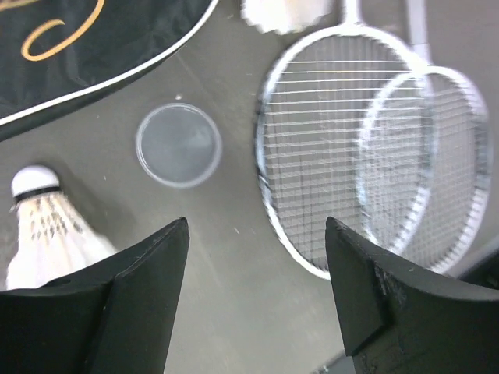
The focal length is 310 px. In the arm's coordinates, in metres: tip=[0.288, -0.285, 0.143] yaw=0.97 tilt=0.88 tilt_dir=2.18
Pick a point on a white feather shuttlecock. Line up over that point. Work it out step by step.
White feather shuttlecock: pixel (279, 15)
Spot straight below the gripper: (202, 201)
Gap right in the image ≈ 0.064 m
Gap up in the image ≈ 0.156 m
Image right, in the arm's axes = (cos(yaw), sin(yaw)) = (cos(0.97), sin(0.97)) = (0.565, 0.825)
Image up, in the arm's axes = (-sin(yaw), cos(yaw)) = (-0.825, 0.565)
Move = gap right × image right + gap up × image up = 0.064 × (0.565, 0.825) + 0.156 × (-0.825, 0.565) = (-0.093, 0.141) m
New position = tip + move = (0.288, -0.285) + (-0.093, 0.141) = (0.195, -0.144) m
Distance to move = √((-0.093)² + 0.141²) = 0.169 m
Already lined up (within 0.02 m)? 0.169 ≥ 0.02, so no
